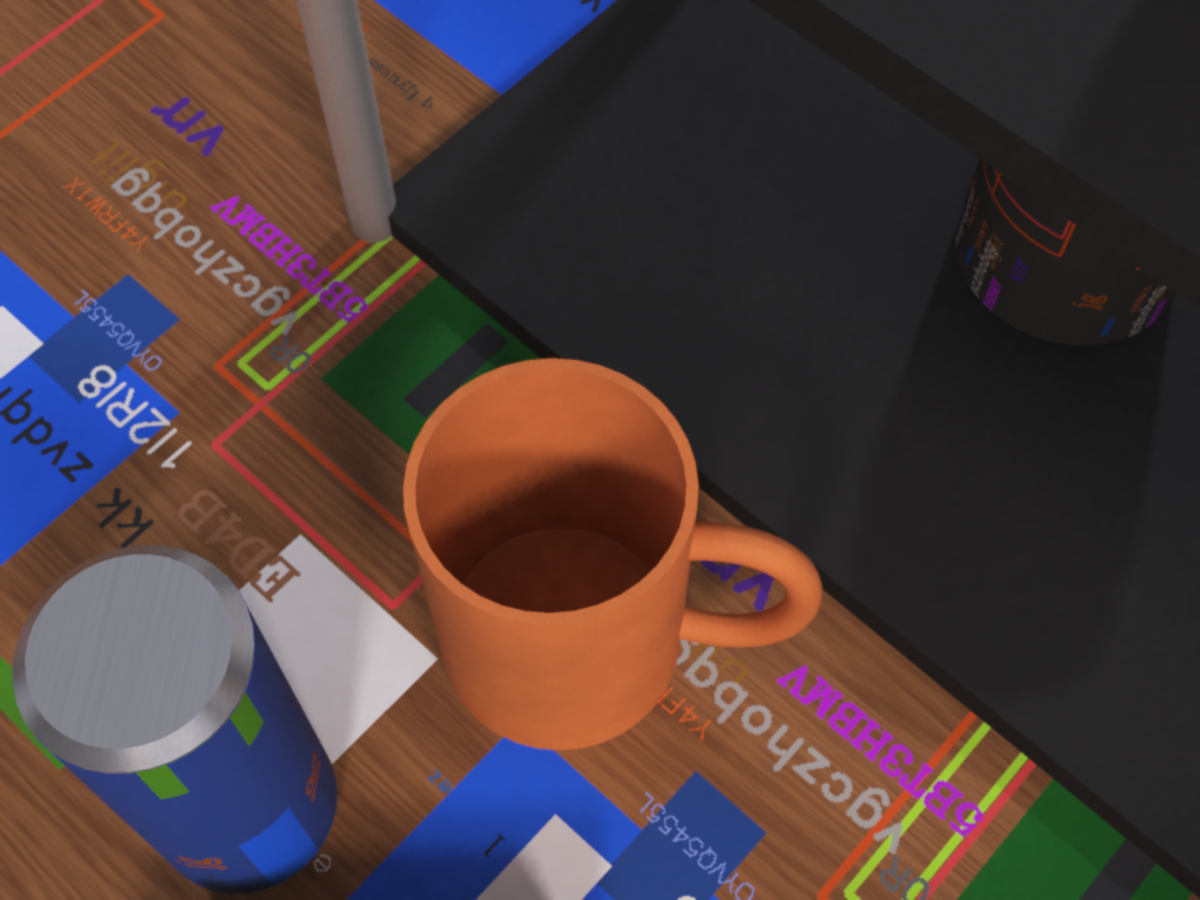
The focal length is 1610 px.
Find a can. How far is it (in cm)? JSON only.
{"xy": [177, 716], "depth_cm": 34.5}
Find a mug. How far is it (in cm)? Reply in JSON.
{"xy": [573, 534], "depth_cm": 50.6}
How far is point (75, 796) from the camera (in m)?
0.47
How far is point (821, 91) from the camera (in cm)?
57.6
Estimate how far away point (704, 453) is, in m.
0.51
